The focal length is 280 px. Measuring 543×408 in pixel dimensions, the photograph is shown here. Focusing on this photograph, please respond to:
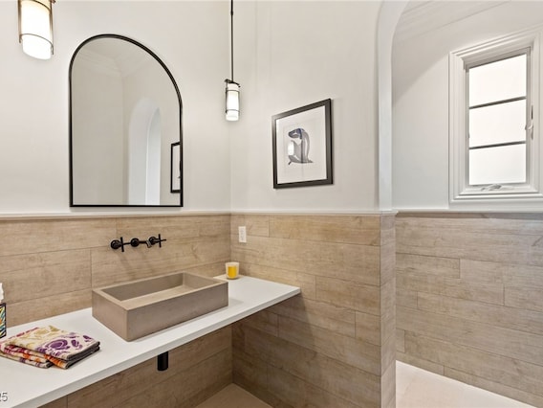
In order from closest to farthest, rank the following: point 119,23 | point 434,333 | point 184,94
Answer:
point 119,23 → point 184,94 → point 434,333

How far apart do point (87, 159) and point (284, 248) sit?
1.19 metres

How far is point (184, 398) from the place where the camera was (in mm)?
1705

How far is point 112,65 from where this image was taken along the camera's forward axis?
1440mm

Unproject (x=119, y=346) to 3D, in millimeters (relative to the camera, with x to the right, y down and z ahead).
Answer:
(-538, 503, 952)

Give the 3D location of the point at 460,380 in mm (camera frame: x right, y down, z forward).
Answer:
(1402, 1315, 2126)

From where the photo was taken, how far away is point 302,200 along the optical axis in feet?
5.52

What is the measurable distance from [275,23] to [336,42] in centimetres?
52

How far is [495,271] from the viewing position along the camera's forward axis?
199cm

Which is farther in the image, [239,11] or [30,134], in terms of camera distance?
[239,11]

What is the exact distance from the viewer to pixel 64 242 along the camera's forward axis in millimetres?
1248

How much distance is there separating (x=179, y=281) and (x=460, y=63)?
8.30 feet

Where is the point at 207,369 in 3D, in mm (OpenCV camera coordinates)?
(-436, 1121, 1857)

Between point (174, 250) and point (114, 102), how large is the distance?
0.91 meters

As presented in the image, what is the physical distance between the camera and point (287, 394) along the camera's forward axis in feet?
5.66

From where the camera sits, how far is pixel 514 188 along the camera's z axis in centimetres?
199

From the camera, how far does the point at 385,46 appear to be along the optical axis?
146 centimetres

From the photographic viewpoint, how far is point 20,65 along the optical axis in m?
1.13

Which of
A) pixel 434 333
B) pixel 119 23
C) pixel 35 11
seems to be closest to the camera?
pixel 35 11

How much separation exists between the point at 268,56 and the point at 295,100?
413 mm

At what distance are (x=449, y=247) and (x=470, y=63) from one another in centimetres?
139

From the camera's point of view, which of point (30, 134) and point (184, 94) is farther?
point (184, 94)

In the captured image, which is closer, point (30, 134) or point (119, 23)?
point (30, 134)
